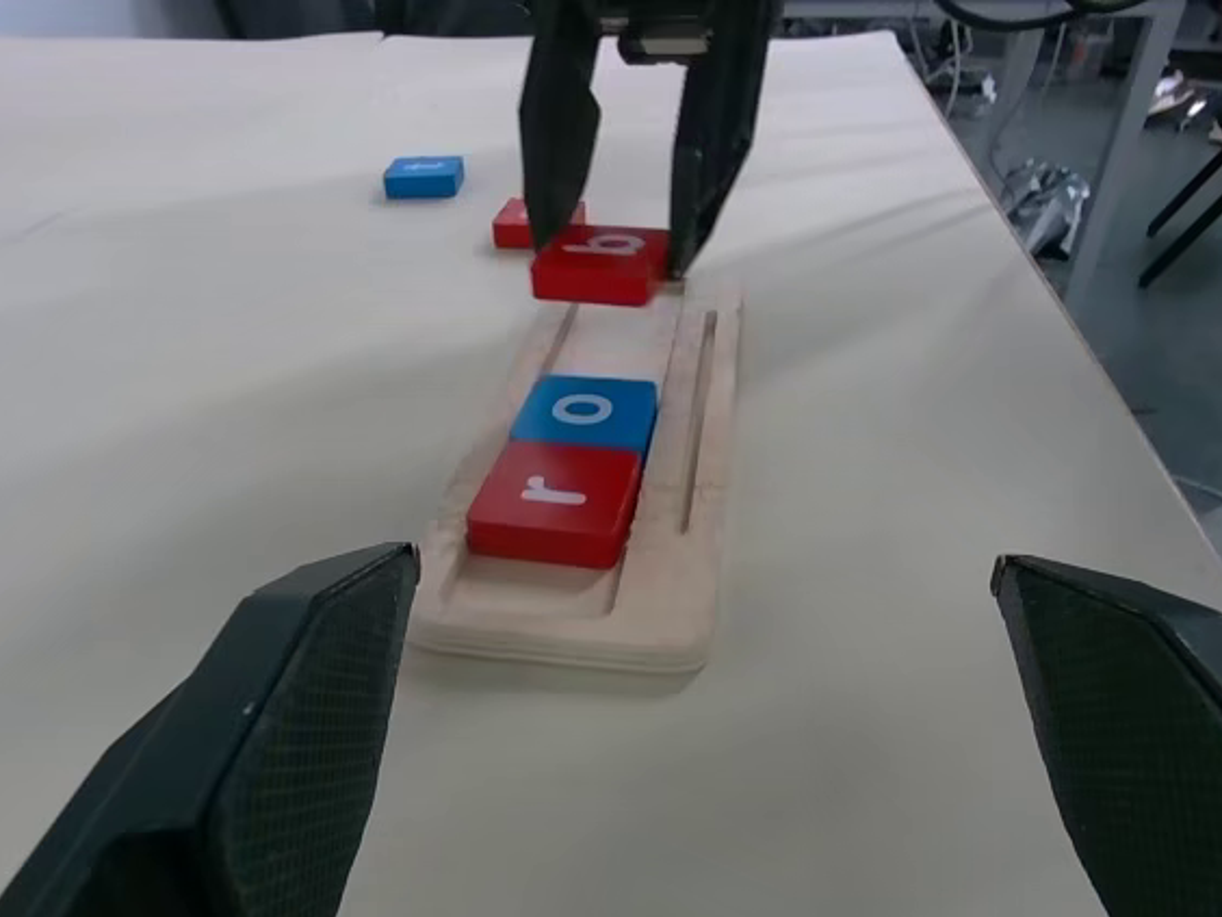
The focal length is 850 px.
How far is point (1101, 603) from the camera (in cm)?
8.0
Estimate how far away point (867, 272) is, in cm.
28.9
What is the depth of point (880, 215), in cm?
33.6
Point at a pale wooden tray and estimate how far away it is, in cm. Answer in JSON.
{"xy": [638, 616], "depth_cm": 14.3}
